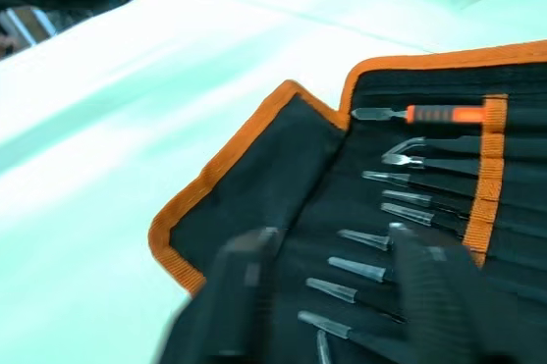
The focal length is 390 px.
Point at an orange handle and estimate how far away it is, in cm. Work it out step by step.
Pixel: (433, 115)
Edges: (407, 113), (483, 115)
Apparent size = √((483 - 407)² + (115 - 113)²) = 76 px
True size ≈ 3.8 cm
Depth = focal length × true size / apparent size = 390 × 3.8 / 76 = 19.5 cm
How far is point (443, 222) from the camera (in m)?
0.170
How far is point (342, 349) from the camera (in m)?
0.145
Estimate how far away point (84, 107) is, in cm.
34.8
